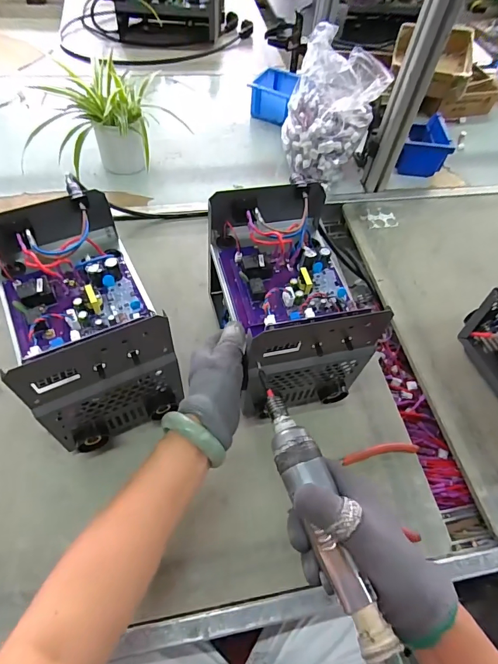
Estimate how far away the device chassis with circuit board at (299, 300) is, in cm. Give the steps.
Endpoints: (296, 186), (296, 406)
Physical span ≈ 27.7 cm
Span in pixels = 406 - 186 = 220 px
Focal length ≈ 400 px
Depth = focal length × physical span / span in pixels = 400 × 27.7 / 220 = 50.4 cm
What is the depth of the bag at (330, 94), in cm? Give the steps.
Endpoints: (359, 47), (291, 182)
Physical span ≈ 28.3 cm
Span in pixels = √((359 - 291)² + (182 - 47)²) = 151 px
Depth = focal length × physical span / span in pixels = 400 × 28.3 / 151 = 75.0 cm
